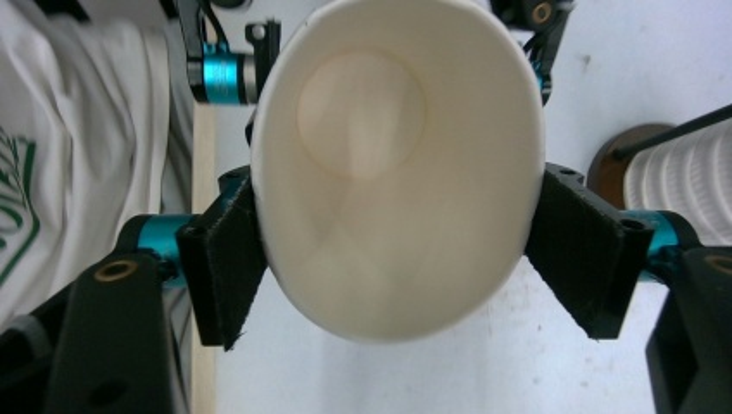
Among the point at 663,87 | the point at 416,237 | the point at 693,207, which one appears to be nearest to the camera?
the point at 416,237

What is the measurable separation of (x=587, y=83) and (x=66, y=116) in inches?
13.91

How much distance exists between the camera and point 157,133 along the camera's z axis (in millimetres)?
293

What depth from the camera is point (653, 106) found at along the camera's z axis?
272 mm

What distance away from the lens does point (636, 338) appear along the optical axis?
0.243m

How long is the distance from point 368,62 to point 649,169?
0.202 meters

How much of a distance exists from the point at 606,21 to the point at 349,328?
1.020ft

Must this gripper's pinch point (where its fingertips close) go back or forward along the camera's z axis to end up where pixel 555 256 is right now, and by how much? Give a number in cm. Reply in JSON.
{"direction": "back", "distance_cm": 2.1}

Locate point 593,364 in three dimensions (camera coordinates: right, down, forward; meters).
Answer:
(0.144, 0.101, 0.237)

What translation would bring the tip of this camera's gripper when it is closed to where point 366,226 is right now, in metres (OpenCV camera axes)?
(-0.009, 0.000, 0.009)

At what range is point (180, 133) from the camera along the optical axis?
316 mm

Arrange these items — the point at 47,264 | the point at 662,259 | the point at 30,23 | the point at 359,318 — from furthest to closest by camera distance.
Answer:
the point at 30,23, the point at 47,264, the point at 359,318, the point at 662,259

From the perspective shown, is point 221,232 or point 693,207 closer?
point 221,232

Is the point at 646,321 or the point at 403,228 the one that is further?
the point at 646,321

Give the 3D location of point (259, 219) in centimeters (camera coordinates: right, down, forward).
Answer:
(-2.5, 0.3, 8.7)

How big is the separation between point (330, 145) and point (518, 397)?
19.7 cm

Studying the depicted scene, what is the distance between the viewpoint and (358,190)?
0.135 meters

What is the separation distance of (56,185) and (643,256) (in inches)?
11.59

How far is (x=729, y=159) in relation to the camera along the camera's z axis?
0.183 m

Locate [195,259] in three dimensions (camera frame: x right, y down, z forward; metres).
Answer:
(-0.031, 0.010, 0.068)

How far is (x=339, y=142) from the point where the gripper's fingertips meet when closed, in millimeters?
43

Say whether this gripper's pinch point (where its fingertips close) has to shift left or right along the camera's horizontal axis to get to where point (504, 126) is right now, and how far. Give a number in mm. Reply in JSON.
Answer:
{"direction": "right", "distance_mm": 28}

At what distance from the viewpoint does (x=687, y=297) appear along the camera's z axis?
61 mm

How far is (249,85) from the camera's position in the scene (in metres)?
0.107

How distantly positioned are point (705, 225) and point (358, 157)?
0.195 metres

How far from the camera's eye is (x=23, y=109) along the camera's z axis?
22.8 cm

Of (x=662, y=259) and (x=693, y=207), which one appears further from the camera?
(x=693, y=207)
